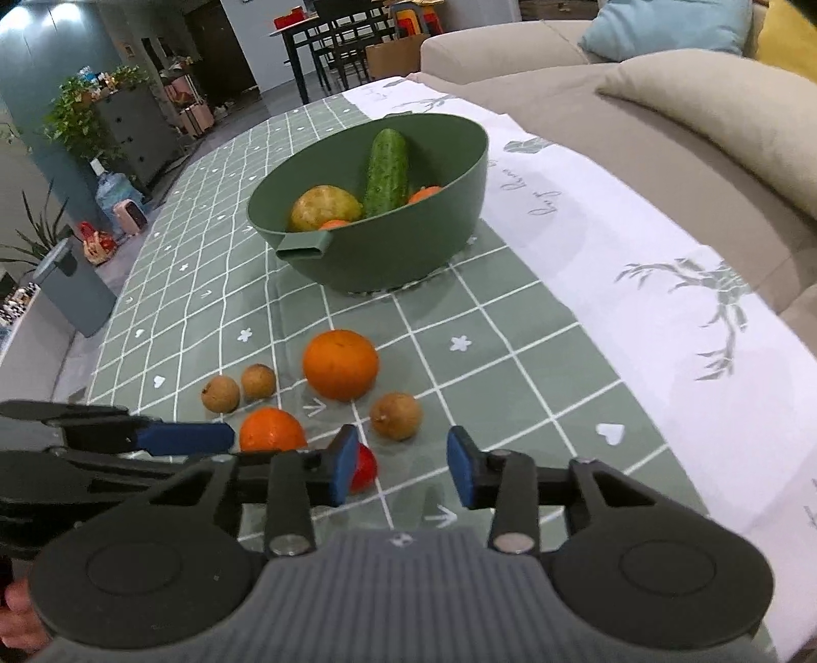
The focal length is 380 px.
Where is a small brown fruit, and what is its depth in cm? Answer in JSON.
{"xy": [395, 415], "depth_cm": 19.2}
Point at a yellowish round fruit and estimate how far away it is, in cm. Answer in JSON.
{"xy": [256, 378], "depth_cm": 23.5}
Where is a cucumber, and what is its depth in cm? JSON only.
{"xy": [387, 176], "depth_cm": 29.8}
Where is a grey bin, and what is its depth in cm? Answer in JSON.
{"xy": [80, 311], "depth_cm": 118.0}
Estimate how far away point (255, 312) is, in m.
0.309
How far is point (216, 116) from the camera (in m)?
3.760
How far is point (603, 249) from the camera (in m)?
0.255
